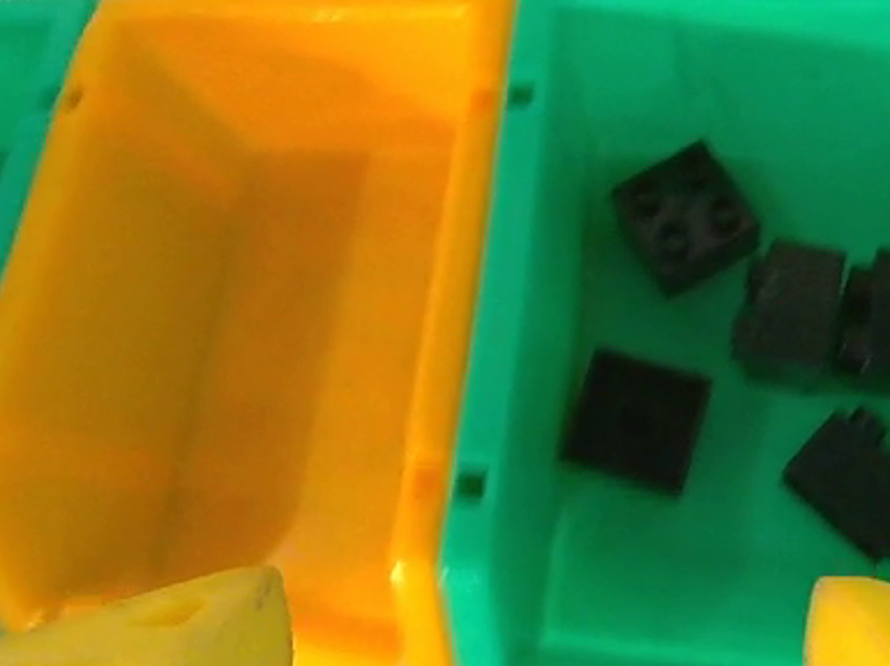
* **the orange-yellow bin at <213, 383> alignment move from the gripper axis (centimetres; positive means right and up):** [-10.7, -8.0]
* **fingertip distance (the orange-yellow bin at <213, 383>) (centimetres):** 21.9
